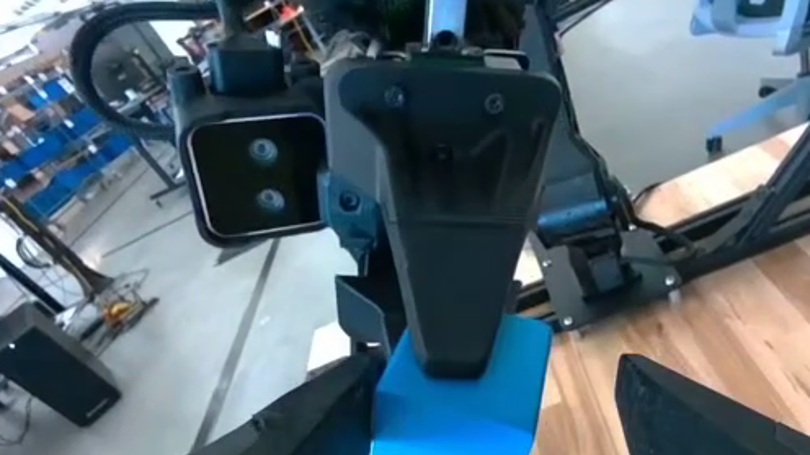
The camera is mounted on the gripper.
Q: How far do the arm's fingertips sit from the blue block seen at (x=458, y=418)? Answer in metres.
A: 0.013 m
